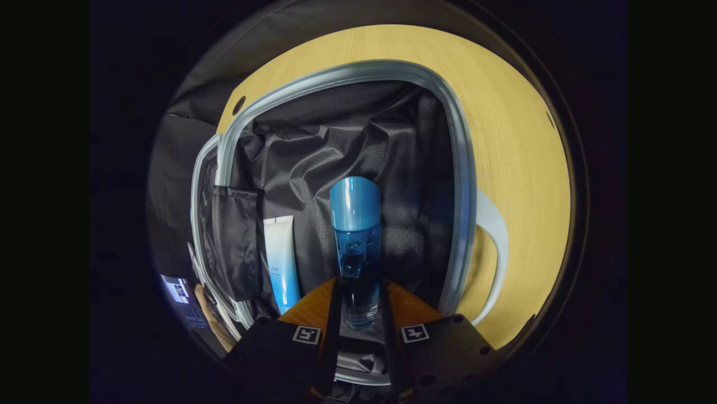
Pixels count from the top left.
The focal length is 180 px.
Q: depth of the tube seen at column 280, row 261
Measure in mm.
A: Around 178 mm
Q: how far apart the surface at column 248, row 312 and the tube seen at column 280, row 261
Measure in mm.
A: Around 120 mm
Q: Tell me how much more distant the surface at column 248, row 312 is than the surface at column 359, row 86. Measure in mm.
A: Around 66 mm
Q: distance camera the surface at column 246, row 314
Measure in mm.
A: Around 164 mm
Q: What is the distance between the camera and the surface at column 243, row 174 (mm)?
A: Around 184 mm
